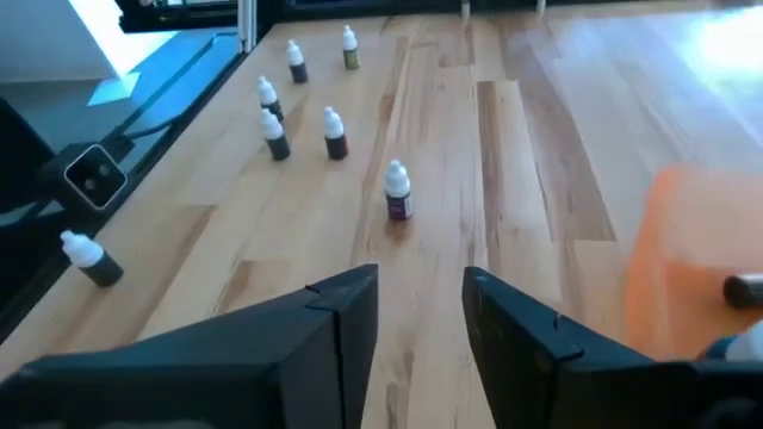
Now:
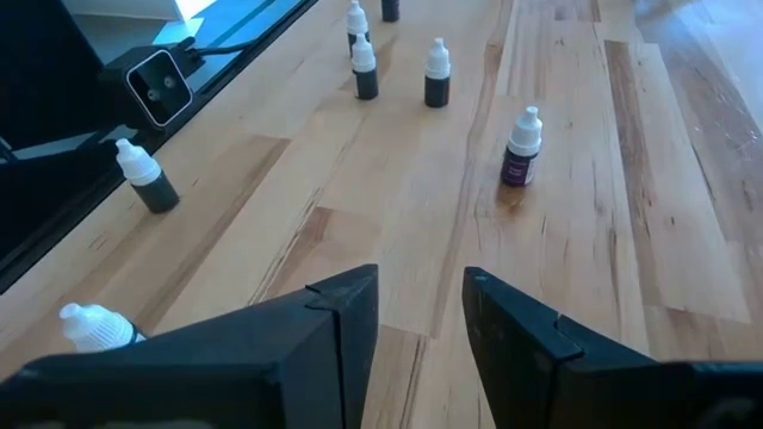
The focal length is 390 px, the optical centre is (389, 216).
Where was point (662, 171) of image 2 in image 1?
[512, 190]
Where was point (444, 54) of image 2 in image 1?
[335, 118]
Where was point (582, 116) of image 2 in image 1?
[454, 152]
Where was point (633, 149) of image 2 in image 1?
[492, 175]
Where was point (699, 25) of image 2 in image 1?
[549, 60]
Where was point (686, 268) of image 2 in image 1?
[522, 266]
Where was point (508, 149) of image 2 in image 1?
[387, 193]
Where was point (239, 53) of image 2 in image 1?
[166, 129]
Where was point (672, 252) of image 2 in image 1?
[514, 255]
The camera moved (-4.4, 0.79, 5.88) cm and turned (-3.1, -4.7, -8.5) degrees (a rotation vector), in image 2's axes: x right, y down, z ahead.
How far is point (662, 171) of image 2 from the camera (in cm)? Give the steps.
Same point in image 1: (512, 190)
Lens distortion: small
Corrected for the turn = (512, 190) rotated by (3.1, 4.7, 8.5) degrees = (553, 189)
Disparity in x = 553 - 662 = -109 px
Pixels from centre = 553 - 389 = 164 px
Depth = (focal length * move right - pixels from centre * move ahead) / disparity = (390 * (-4.4) - 164 * 5.88) / (-109) = (-1716 - 964.32) / (-109) = -2680.32 / (-109) = 24.6 cm
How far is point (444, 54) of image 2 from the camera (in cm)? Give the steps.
Same point in image 1: (335, 118)
Lens distortion: small
Corrected for the turn = (335, 118) rotated by (3.1, 4.7, 8.5) degrees = (383, 91)
Disparity in x = 383 - 444 = -61 px
Pixels from centre = 383 - 389 = -6 px
Depth = (focal length * move right - pixels from centre * move ahead) / disparity = (390 * (-4.4) - (-6) * 5.88) / (-61) = (-1716 - (-35.28)) / (-61) = -1680.72 / (-61) = 27.6 cm
